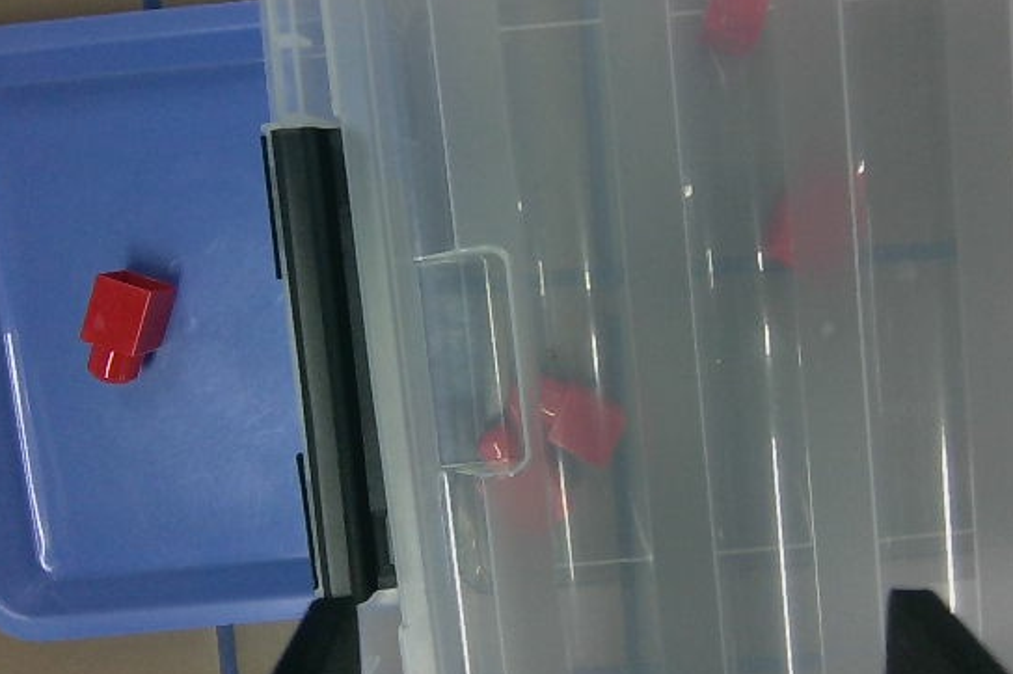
In the real world, the longest dimension of the red block is about 60 millimeters.
Measured from the camera, the closer of the red block and the handle is the handle.
The estimated distance from the red block seen at (123, 324) to the handle seen at (332, 373) is 200 millimeters.
